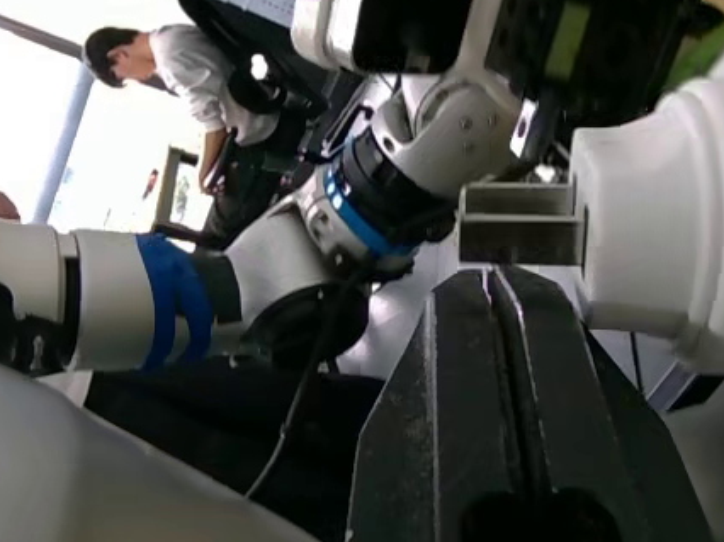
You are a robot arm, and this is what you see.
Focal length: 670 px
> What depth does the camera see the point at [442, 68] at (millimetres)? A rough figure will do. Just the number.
185
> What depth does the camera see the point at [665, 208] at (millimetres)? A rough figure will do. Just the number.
82
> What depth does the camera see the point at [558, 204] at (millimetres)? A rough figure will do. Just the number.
99
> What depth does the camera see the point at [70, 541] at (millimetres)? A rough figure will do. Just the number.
191
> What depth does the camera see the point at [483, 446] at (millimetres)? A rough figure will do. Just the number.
62
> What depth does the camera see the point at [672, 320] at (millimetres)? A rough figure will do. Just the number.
86
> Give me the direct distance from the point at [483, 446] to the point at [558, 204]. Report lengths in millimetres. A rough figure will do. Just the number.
49
